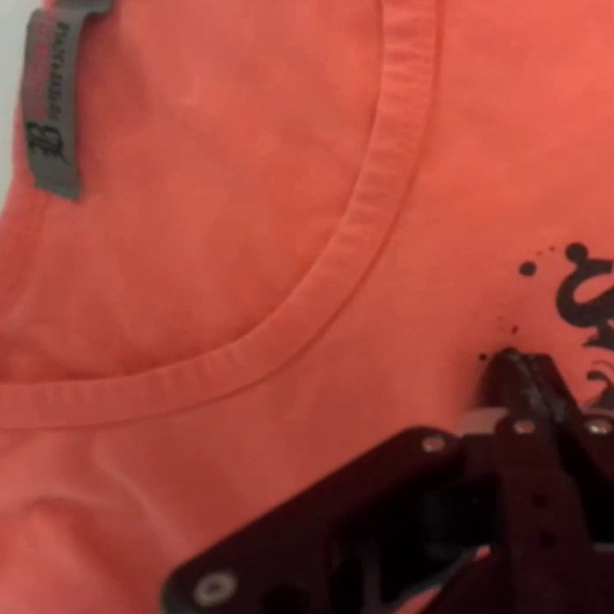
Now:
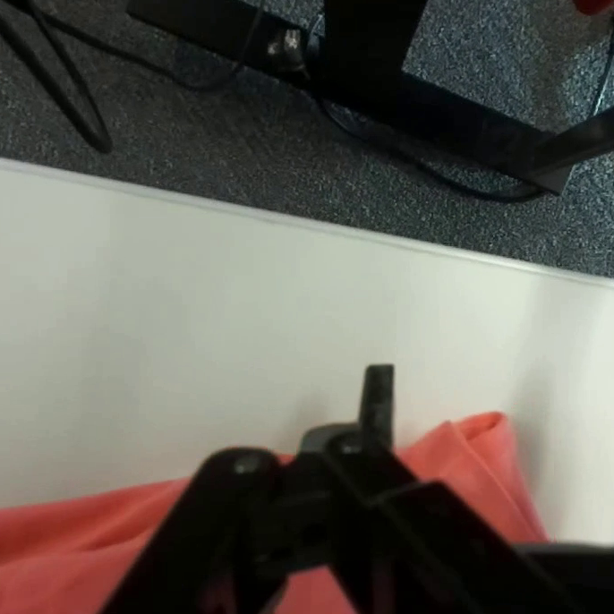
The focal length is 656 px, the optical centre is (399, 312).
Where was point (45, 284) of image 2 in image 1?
out of view
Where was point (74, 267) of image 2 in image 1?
out of view
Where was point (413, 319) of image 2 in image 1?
out of view
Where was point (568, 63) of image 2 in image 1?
out of view
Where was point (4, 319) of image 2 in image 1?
out of view
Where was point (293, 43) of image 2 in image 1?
out of view
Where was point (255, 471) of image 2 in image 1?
on the gripper
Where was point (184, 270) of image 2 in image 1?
out of view
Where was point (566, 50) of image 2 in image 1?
out of view
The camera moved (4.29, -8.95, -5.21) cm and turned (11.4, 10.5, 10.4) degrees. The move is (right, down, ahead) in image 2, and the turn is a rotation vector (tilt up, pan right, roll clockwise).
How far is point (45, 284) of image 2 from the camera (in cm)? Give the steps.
Match in image 1: out of view, so can't triangulate
Depth ≈ 20.4 cm
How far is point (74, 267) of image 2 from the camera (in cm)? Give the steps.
Match in image 1: out of view, so can't triangulate
Depth ≈ 20.4 cm
